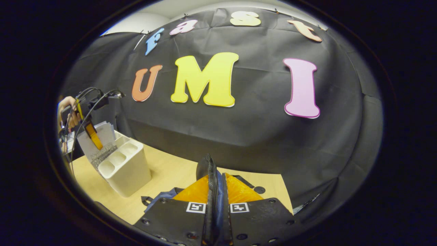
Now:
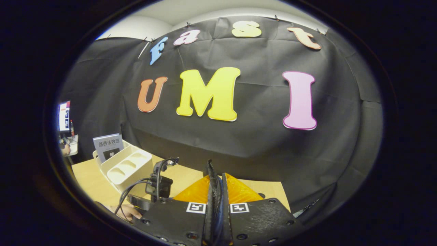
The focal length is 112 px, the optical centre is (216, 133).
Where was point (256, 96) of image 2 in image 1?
[255, 81]
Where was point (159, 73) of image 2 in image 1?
[154, 62]
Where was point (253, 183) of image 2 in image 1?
[252, 176]
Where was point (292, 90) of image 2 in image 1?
[293, 76]
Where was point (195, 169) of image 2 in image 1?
[190, 160]
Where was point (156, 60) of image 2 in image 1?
[152, 50]
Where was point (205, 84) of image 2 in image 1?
[201, 69]
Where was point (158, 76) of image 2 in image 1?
[153, 65]
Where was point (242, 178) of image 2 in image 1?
[240, 169]
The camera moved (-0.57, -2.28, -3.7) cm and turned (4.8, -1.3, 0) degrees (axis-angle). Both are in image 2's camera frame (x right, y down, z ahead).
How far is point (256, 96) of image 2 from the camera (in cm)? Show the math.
In image 1: (255, 81)
Lens distortion: too large to triangulate
Estimated depth ≈ 45.1 cm
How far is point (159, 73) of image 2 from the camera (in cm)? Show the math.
In image 1: (154, 62)
Lens distortion: too large to triangulate
Estimated depth ≈ 65.1 cm
